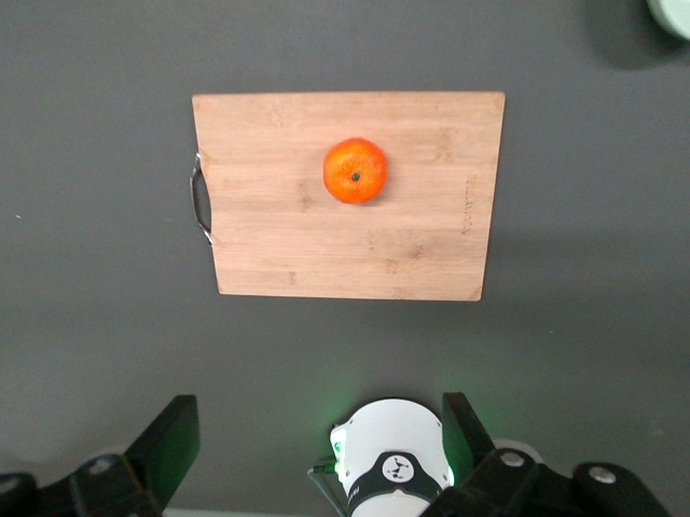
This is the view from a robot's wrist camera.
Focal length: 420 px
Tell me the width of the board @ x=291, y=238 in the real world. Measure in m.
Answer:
0.324m
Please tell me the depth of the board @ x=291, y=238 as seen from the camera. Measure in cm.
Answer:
50.0cm
